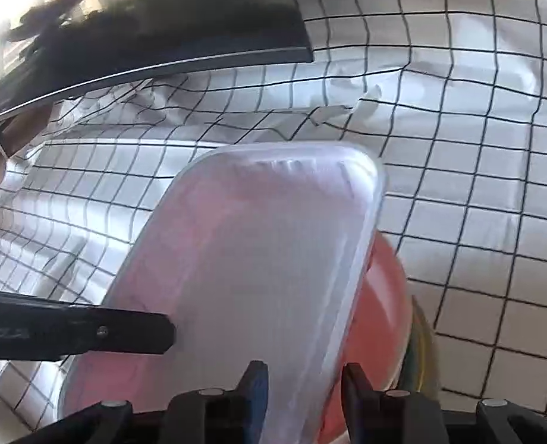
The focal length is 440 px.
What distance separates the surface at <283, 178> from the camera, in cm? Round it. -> Approximately 21 centimetres
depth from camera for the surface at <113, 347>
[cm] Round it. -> Approximately 17 centimetres
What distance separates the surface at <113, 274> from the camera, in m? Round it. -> Approximately 0.46 metres
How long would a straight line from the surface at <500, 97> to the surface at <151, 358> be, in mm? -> Approximately 383 millimetres
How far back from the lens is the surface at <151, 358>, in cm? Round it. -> Approximately 19 centimetres
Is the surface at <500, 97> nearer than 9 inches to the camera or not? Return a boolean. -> False
